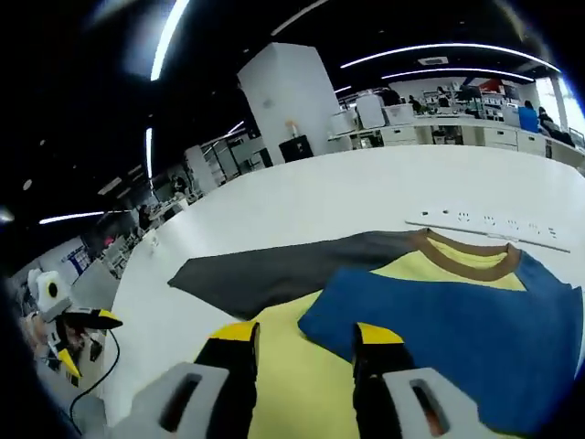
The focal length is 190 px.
Of pixel [205, 180] and the shirt near [430, 320], the one in front from the camera's view is the shirt near [430, 320].
The picture puts pixel [421, 331] at a depth of 11.1 centimetres.
The depth of pixel [339, 251] is 24.2 centimetres.
